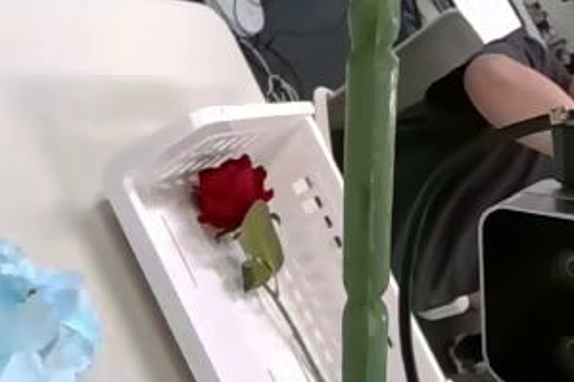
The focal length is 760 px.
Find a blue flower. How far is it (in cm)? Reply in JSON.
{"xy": [35, 338], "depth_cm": 39.5}
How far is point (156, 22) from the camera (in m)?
0.892
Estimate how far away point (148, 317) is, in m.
0.634
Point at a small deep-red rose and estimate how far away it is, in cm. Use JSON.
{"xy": [227, 194], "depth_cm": 72.5}
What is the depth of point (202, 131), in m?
0.650
